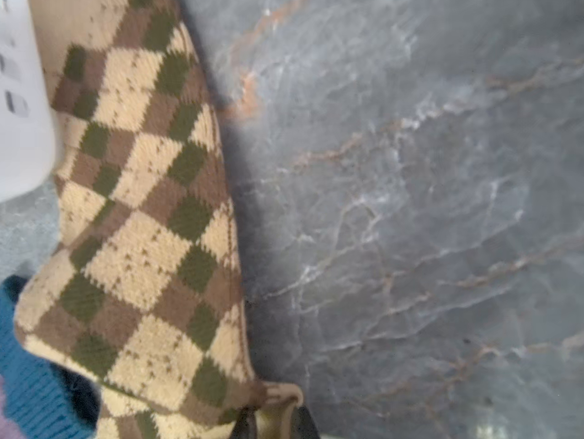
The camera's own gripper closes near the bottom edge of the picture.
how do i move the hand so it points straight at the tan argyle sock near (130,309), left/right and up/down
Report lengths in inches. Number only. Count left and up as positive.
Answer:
1.8, 1.2
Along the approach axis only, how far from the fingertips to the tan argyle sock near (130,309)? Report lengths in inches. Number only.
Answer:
0.7
